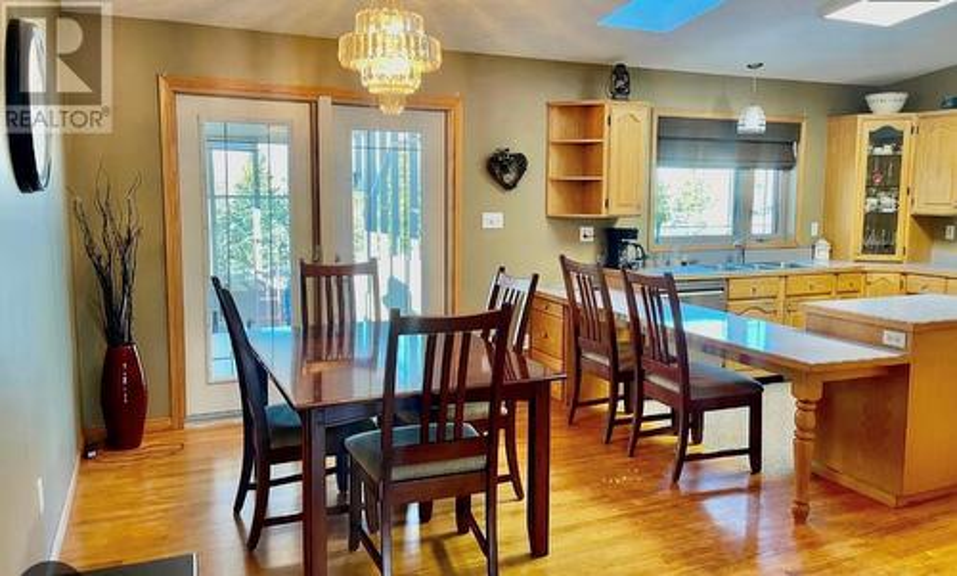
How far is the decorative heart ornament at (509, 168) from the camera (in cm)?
490.2
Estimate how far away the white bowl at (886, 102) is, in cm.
575.0
